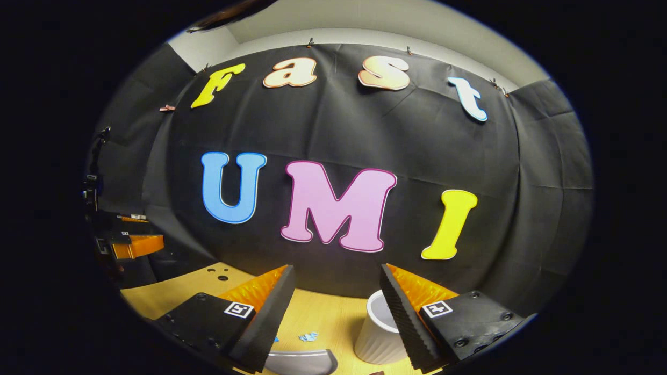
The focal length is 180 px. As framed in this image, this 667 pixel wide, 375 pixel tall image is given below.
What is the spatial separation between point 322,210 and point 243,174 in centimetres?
31.5

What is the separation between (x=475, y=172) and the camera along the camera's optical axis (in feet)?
1.510

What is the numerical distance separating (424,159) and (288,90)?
0.546 m

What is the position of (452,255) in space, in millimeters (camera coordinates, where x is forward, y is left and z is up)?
(487, -452, -290)

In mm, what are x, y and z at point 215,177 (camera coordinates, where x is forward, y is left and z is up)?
(562, 463, 51)

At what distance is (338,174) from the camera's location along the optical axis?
51.5 centimetres

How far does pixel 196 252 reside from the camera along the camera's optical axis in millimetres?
622

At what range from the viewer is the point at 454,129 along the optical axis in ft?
1.525

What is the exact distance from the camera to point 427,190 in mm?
489

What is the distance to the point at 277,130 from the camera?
20.89 inches

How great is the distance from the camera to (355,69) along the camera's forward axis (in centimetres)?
50.0

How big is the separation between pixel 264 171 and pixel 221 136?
0.279 m

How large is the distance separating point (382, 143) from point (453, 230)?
42.3 centimetres

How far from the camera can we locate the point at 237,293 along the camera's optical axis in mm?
77

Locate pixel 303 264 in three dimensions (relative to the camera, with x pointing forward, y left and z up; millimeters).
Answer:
(571, 113, -323)

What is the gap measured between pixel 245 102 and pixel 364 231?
2.299 ft

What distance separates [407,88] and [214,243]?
42.44 inches

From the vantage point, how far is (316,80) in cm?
51.2
